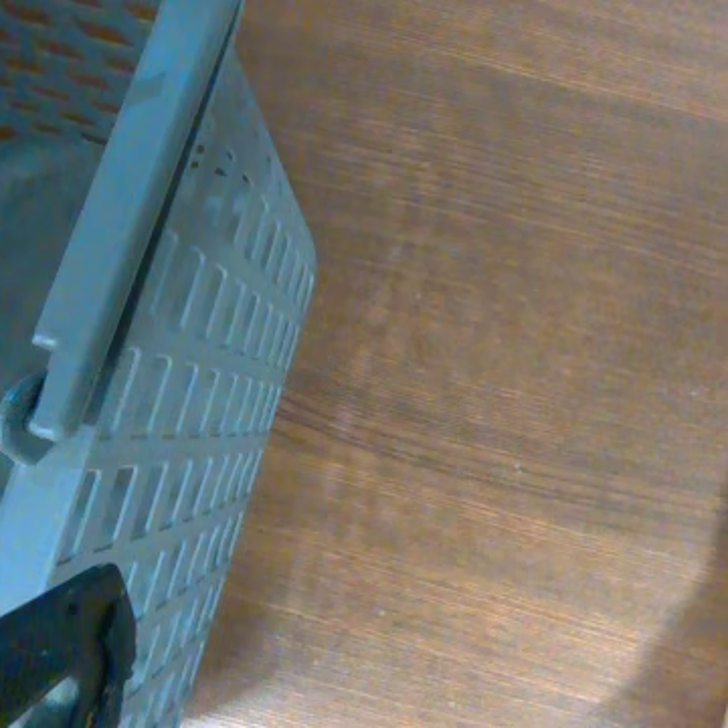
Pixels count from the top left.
displacement to the grey basket at x=63, y=276, fingertip origin, gripper axes
A rough figure will do. Left: 0.09 m, up: 0.03 m and forward: 0.07 m
